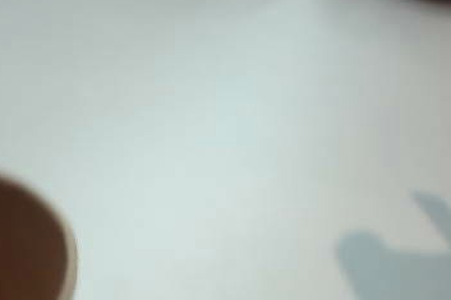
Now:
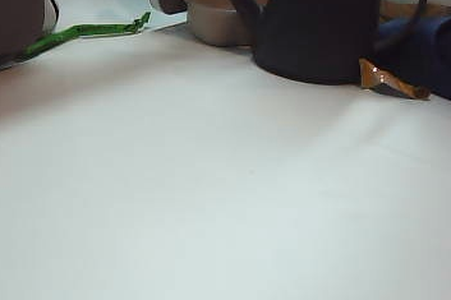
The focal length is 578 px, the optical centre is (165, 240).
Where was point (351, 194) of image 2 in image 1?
[240, 50]
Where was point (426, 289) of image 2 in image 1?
[302, 132]
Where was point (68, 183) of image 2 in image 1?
out of view
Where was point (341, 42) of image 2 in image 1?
out of view
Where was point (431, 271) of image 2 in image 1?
[309, 117]
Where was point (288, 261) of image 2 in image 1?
[168, 108]
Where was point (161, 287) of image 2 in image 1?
[31, 131]
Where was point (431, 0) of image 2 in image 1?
out of view
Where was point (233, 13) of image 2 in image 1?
out of view
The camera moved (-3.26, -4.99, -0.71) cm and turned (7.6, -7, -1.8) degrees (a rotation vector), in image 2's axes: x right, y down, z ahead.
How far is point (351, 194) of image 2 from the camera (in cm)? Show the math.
In image 1: (240, 50)
Lens distortion: small
Corrected for the turn = (240, 50) rotated by (-7.6, 7, 1.8) degrees = (314, 132)
Shift in y = 132 − 194 = -62 px
Pixels from centre = 132 − 240 = -108 px
Depth = (focal length × move down − pixels from centre × move ahead) / shift = (578 × (-4.99) − (-108) × (-0.71)) / (-62) = (-2884.22 − 76.68) / (-62) = -2960.9 / (-62) = 47.8 cm
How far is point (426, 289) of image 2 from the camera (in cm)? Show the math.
In image 1: (302, 132)
Lens distortion: small
Corrected for the turn = (302, 132) rotated by (-7.6, 7, 1.8) degrees = (379, 213)
Shift in y = 213 − 289 = -76 px
Pixels from centre = 213 − 240 = -27 px
Depth = (focal length × move down − pixels from centre × move ahead) / shift = (578 × (-4.99) − (-27) × (-0.71)) / (-76) = (-2884.22 − 19.17) / (-76) = -2903.39 / (-76) = 38.2 cm
